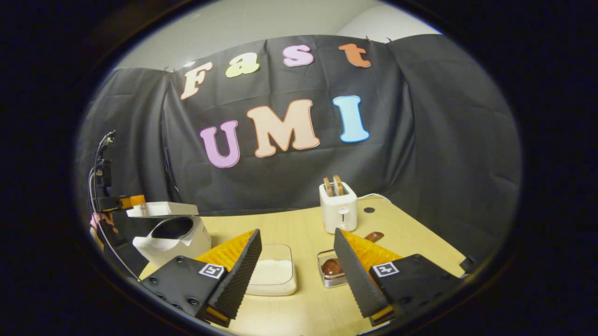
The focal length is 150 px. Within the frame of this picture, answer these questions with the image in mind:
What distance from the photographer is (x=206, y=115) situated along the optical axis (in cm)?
66.3

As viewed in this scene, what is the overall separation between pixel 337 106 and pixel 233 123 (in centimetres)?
57.7

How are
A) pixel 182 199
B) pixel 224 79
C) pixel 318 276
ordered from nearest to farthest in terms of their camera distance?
pixel 318 276, pixel 224 79, pixel 182 199

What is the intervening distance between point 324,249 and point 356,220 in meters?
0.17

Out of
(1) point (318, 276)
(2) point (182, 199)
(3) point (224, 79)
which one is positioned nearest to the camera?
(1) point (318, 276)

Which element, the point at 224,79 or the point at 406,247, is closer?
the point at 406,247

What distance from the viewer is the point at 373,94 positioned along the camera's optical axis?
69.8cm

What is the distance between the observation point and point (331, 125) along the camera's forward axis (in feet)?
2.45

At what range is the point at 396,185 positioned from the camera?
74.8cm

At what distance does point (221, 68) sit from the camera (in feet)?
1.96

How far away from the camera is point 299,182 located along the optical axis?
0.81m

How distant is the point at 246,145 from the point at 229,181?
0.25 meters

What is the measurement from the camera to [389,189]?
2.478 feet

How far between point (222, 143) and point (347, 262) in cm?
82.4

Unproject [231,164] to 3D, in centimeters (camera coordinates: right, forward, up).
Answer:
(-36.5, 76.5, 4.5)

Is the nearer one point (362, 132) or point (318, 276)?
point (318, 276)

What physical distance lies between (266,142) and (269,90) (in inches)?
13.48

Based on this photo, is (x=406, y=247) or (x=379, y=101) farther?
(x=379, y=101)

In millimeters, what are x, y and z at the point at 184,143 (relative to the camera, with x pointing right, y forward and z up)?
(-652, 661, 184)

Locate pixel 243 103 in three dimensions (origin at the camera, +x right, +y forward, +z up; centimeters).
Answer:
(-30.0, 70.5, 42.6)

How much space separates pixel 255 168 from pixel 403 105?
1.01 m

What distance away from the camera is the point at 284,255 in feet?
1.18

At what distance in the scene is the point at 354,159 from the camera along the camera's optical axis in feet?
2.47
